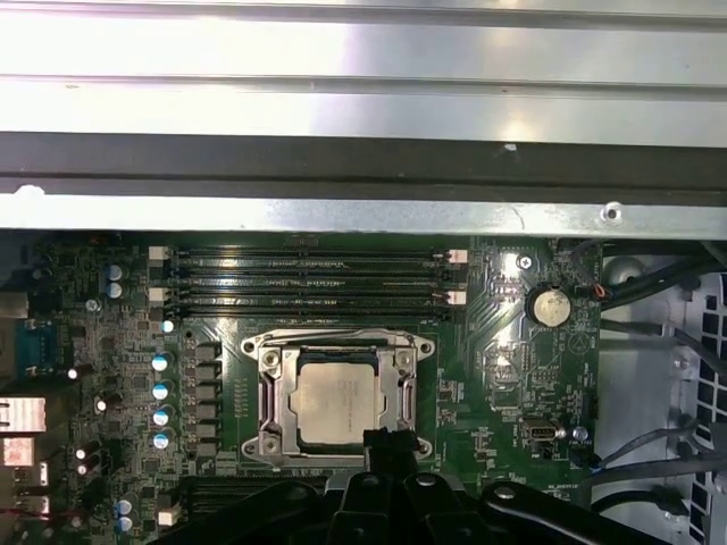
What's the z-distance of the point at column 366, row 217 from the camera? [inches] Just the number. 3.6
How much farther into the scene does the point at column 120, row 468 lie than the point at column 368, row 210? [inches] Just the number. 6.1
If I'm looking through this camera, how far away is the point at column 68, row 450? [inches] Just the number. 9.5
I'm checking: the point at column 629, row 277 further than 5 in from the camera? Yes
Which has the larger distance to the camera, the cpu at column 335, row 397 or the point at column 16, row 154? cpu at column 335, row 397
